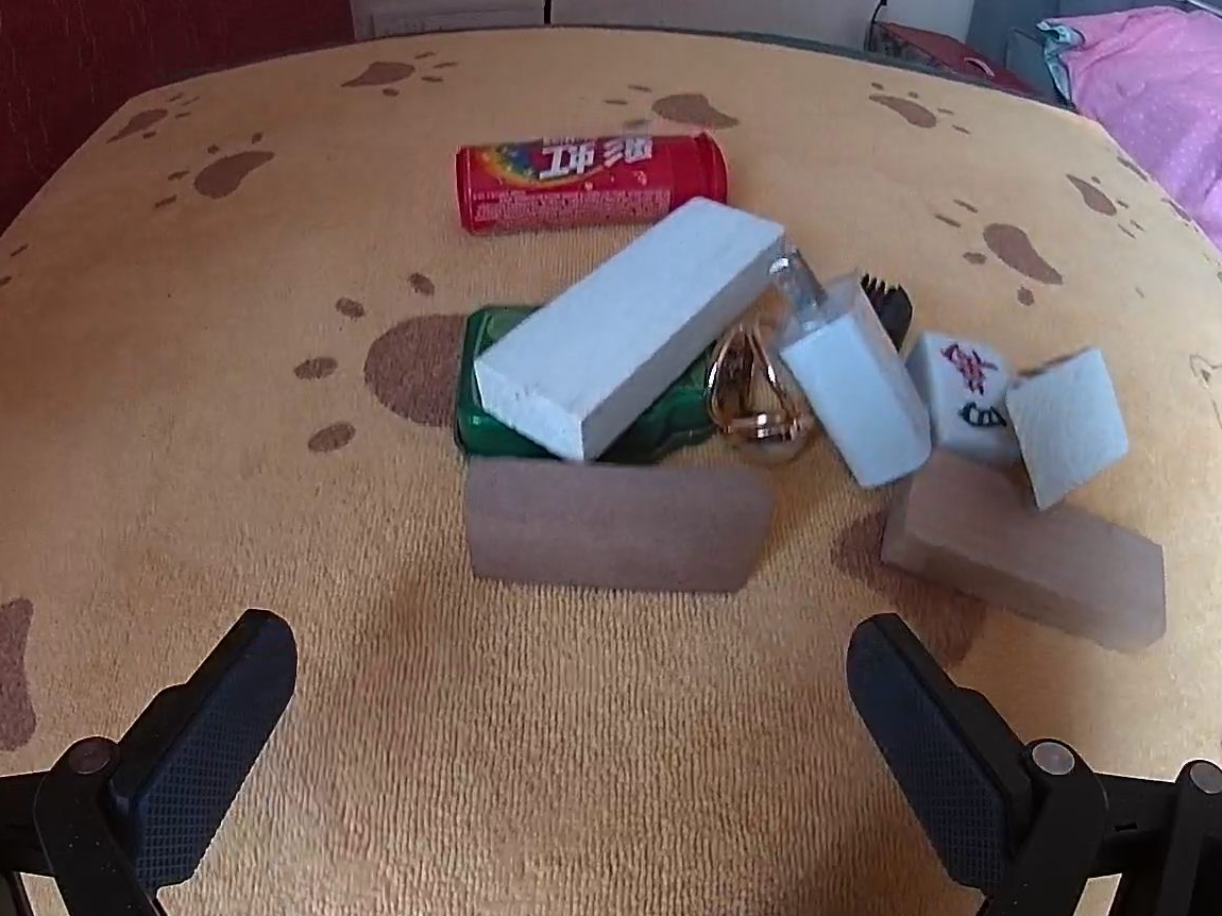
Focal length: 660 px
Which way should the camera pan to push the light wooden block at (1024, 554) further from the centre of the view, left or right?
Left
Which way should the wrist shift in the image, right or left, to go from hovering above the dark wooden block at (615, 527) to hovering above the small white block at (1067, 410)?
Right
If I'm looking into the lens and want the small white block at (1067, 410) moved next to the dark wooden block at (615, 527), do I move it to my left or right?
Right
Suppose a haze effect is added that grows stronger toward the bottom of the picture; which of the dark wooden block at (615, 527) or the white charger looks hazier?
The dark wooden block
